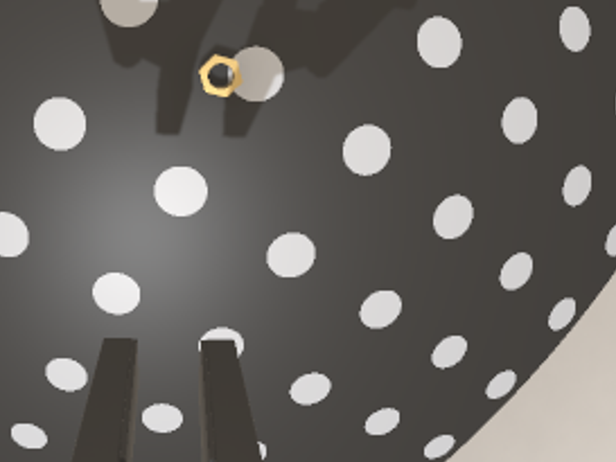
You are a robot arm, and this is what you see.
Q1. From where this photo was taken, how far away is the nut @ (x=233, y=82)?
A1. around 15.9 cm

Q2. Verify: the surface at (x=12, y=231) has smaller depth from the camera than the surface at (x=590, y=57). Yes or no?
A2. yes

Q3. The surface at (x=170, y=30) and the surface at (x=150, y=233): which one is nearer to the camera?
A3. the surface at (x=170, y=30)

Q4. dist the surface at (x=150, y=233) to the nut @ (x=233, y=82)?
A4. around 6.4 cm

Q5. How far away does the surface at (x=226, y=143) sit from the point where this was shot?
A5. around 17.3 cm

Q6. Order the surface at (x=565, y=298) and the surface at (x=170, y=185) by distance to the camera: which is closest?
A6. the surface at (x=170, y=185)

